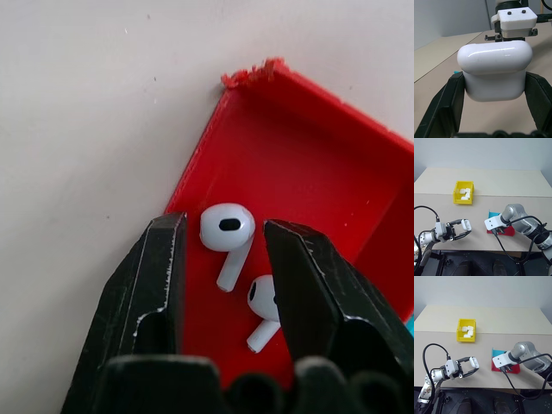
range to the red tray at (335,180) (cm) = 10.5
depth to the spot at (122,96) (cm) = 9.3
the spot at (23,396) depth value (cm) = 10.7
